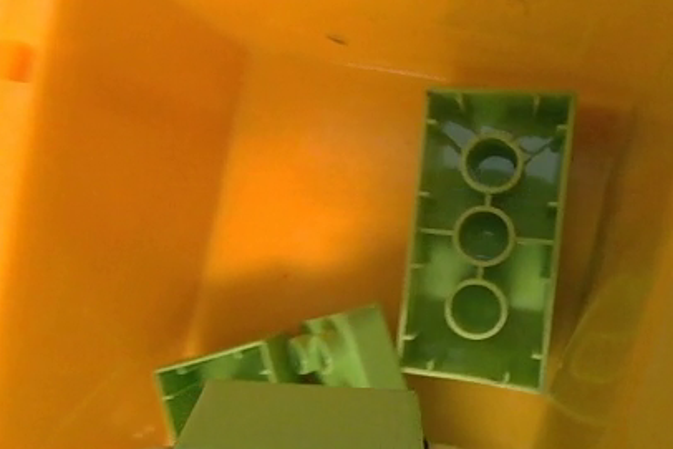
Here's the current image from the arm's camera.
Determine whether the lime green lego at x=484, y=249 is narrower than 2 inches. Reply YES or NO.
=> YES
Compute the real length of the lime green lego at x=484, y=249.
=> 2.4 inches
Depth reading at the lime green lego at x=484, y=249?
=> 5.7 inches
